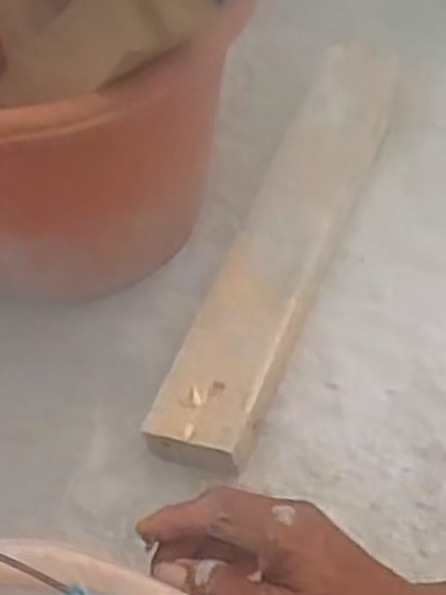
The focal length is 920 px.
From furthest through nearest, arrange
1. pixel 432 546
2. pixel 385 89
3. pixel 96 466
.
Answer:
pixel 385 89 > pixel 96 466 > pixel 432 546

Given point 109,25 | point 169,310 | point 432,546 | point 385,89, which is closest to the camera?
point 109,25

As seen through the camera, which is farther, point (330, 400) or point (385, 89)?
point (385, 89)

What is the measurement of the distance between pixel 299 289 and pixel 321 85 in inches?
7.63

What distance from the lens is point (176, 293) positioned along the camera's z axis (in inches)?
26.17

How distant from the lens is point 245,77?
777 millimetres

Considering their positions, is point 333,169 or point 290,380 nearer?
point 290,380

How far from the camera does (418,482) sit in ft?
1.820

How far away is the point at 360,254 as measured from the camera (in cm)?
65.7

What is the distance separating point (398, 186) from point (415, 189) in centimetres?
1.4

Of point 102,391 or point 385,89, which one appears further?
point 385,89

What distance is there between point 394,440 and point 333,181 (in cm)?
20.5

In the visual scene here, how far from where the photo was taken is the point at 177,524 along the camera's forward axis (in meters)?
0.451

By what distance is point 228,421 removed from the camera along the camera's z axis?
0.551 metres

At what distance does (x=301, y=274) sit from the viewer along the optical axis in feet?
2.039

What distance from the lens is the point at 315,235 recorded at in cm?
64.9

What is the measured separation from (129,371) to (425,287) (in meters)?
0.216

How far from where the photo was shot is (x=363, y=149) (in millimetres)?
699

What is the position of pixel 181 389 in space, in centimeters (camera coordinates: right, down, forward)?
(-2.5, 5.7, 56.3)

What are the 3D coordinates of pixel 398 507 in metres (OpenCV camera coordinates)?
(0.106, 0.127, 0.546)

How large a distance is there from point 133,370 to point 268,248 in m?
0.123

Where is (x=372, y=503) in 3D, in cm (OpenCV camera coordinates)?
(9.1, 12.5, 55.0)

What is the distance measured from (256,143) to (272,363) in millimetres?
195
